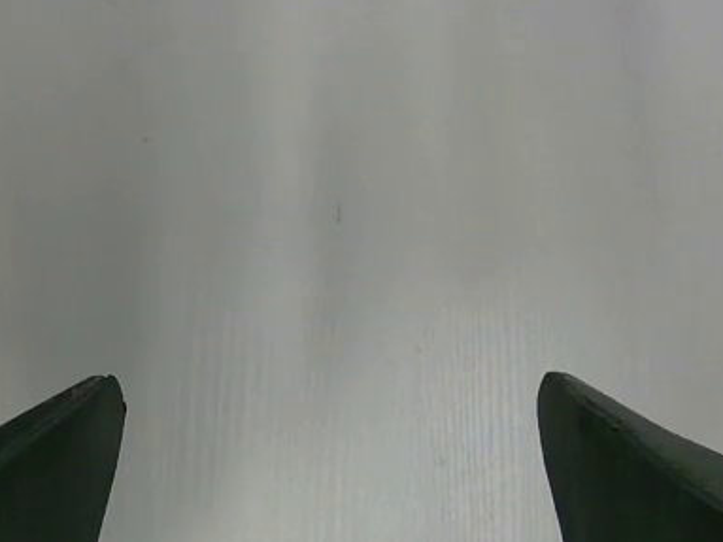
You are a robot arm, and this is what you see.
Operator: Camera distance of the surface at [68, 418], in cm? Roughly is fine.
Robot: 12 cm
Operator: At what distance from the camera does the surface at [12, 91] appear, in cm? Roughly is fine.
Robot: 29 cm
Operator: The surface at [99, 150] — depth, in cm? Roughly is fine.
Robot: 30 cm
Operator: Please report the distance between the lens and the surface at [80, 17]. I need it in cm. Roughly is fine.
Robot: 30 cm
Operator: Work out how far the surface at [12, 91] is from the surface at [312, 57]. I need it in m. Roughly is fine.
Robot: 0.12 m
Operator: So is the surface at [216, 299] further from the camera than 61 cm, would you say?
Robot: Nope
